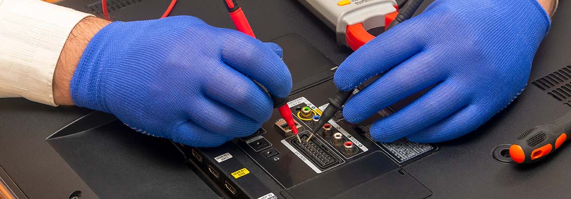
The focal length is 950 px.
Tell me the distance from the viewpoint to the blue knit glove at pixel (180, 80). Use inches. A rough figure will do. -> 29 inches
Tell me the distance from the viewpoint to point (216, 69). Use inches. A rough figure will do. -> 29 inches
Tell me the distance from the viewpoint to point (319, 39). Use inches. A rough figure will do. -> 35 inches
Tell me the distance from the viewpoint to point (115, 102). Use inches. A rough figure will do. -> 30 inches
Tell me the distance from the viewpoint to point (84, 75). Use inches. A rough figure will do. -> 31 inches
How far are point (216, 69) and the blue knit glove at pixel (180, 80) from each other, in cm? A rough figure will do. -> 3 centimetres
